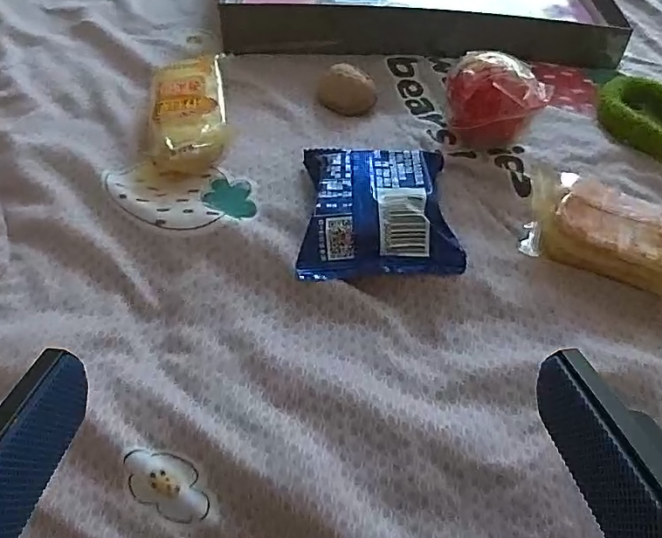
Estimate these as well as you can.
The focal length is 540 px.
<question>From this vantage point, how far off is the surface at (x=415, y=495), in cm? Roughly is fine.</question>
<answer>Depth: 18 cm.</answer>
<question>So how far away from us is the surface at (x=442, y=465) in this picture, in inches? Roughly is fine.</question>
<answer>Roughly 7 in.</answer>
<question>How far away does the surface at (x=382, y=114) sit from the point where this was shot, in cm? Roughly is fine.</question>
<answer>Maybe 31 cm.</answer>
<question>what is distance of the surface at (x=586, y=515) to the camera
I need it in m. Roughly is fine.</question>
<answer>Estimated at 0.17 m.</answer>
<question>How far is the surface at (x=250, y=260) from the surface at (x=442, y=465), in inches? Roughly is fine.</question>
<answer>Best guess: 5 in.</answer>
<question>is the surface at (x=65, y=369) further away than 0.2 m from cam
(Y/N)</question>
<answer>N</answer>
